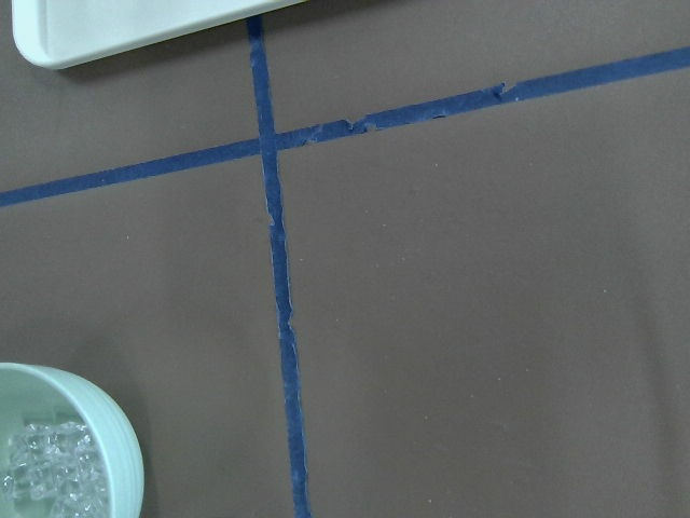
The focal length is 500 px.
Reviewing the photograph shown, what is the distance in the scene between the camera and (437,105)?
26.8cm

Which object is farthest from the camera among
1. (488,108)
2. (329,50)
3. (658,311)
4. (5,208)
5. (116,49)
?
(5,208)

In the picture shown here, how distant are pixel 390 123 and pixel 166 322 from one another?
17.6 cm

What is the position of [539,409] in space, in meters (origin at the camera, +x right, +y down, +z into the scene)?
(0.095, 0.075, 0.245)

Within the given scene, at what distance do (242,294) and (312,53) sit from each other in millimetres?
145

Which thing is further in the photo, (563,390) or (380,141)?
(380,141)

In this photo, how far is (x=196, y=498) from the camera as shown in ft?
0.944

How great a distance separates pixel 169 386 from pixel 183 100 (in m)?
0.174

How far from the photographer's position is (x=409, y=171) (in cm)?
26.9

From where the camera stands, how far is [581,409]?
240 mm

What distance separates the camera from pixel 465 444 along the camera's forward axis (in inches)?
9.94

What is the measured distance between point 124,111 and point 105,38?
0.168 ft

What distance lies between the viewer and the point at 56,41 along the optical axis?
1.093 feet

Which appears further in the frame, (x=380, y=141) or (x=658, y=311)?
(x=380, y=141)

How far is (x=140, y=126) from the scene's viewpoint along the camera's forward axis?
31.5cm

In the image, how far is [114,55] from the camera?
32.4 cm

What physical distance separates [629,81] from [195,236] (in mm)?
247

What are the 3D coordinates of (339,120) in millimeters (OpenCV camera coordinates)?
(-4, -77, 281)

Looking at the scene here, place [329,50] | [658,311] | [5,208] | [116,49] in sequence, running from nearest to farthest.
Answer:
[658,311] → [329,50] → [116,49] → [5,208]

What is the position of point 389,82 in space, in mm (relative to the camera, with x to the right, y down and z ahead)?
(24, -97, 275)

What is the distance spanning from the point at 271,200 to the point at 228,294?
0.198 feet

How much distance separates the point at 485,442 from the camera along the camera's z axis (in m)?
0.250
